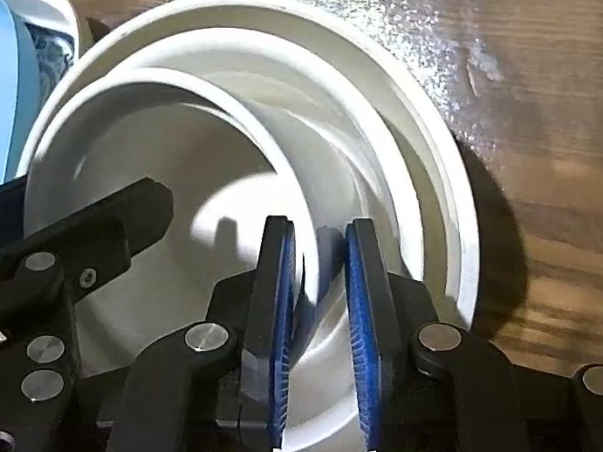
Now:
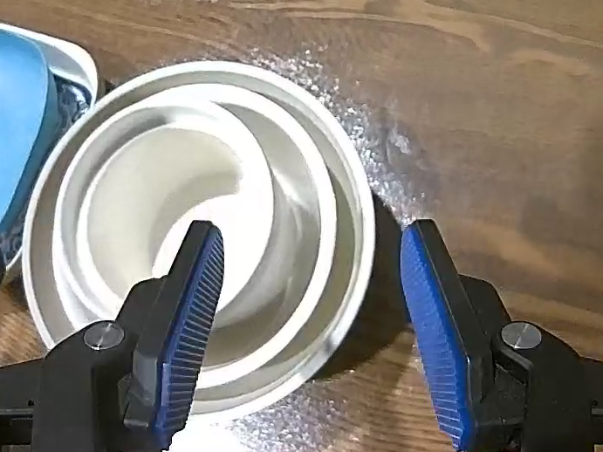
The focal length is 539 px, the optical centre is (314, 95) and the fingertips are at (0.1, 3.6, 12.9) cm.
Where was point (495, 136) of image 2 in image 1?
out of view
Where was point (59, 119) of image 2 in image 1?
[45, 79]
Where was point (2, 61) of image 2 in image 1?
out of view
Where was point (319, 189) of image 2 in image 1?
[378, 149]
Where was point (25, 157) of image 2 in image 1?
[10, 129]
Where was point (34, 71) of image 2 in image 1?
[8, 27]
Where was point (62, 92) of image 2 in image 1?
[44, 46]
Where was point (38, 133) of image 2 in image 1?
[18, 98]
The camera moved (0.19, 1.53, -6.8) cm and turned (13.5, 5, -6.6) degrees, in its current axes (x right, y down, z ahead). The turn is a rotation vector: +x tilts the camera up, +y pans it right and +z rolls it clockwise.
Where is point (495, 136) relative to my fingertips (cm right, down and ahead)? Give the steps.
In image 1: out of view, so can't triangulate
Depth ~ 24.1 cm
Right of the camera ~ 8.4 cm
Down from the camera ~ 1.9 cm
From the fingertips = (right, down, depth) - fingertips = (8.4, 1.9, 24.1) - (0.1, 3.6, 12.9) = (8.3, -1.7, 11.2) cm
Between the fingers? no
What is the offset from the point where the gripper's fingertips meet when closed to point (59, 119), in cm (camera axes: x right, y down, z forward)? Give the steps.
In image 1: (45, 79)
Lens distortion: significant, but it mostly cancels in the depth
Without the rotation = (45, 79) rotated by (-13.5, -5, 6.6) degrees = (-25, 174)
Parallax in x = -25 - 59 = -84 px
Pixels from centre = -25 - 314 = -339 px
Depth = (focal length * move right - pixels from centre * move ahead) / parallax = (539 * 0.19 - (-339) * (-6.8)) / (-84) = (102.41 - 2305.2) / (-84) = -2202.79 / (-84) = 26.2 cm
Right of the camera ~ -13.4 cm
Down from the camera ~ 1.3 cm
From the fingertips = (right, down, depth) - fingertips = (-13.4, 1.3, 26.2) - (0.1, 3.6, 12.9) = (-13.5, -2.3, 13.3) cm
Between the fingers? no
